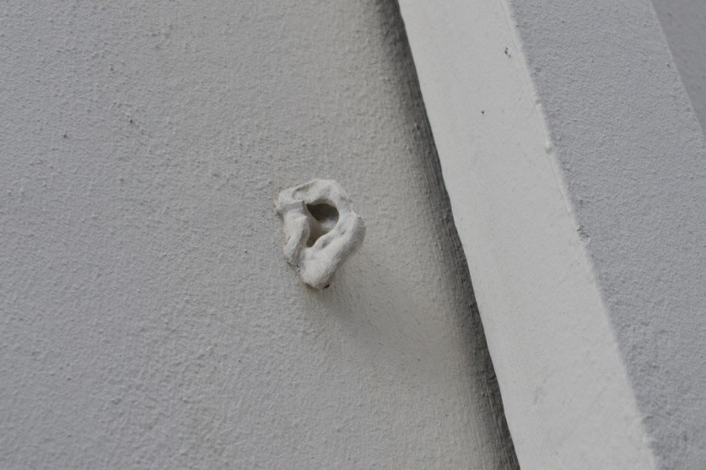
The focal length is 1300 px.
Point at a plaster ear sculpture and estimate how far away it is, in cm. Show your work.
Position in the image: (319, 229)
Edges: (315, 180), (324, 288)
Size in the image = √((324 − 315)² + (288 − 180)²) = 108 px
Physical size ≈ 6.2 cm
Distance from the camera = focal length × physical size / size in the image = 1300 × 6.2 / 108 = 74.6 cm
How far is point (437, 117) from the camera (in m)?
0.821
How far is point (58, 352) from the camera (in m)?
0.658
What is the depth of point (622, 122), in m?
0.747
